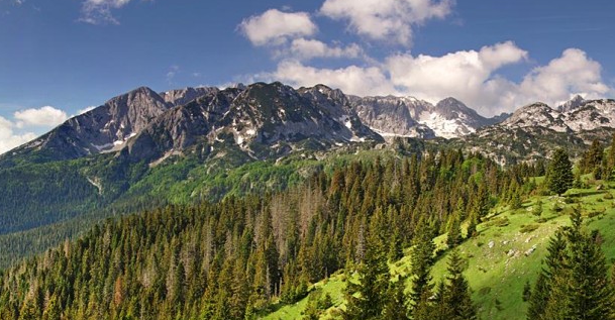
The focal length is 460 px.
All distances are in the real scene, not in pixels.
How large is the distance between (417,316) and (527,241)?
129ft

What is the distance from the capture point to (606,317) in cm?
3730

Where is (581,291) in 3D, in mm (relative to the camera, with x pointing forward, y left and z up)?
(37291, -22909, -10971)

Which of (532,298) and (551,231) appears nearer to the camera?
(532,298)

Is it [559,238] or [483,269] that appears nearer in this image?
[559,238]

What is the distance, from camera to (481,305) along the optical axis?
64630 millimetres

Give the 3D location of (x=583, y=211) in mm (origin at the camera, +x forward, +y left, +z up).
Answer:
(77905, -48080, -8970)

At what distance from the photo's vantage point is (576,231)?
4404 centimetres

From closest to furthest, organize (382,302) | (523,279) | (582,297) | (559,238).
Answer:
(582,297)
(382,302)
(559,238)
(523,279)

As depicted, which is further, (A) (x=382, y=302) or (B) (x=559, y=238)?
(B) (x=559, y=238)

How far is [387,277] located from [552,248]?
790 inches

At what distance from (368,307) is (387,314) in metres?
1.93

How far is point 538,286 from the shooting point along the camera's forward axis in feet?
169

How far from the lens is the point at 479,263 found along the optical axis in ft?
254

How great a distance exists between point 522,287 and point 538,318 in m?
17.2

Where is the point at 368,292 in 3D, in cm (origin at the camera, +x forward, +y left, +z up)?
(4400, -593, -1282)

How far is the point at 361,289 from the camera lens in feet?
146

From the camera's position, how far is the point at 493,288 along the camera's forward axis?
6718 cm

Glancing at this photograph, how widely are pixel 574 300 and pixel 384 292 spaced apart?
16948 mm

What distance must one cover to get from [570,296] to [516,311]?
23.0m

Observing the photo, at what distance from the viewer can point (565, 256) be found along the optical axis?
4474 centimetres

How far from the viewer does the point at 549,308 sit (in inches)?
1634

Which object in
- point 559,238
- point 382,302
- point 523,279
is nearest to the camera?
point 382,302
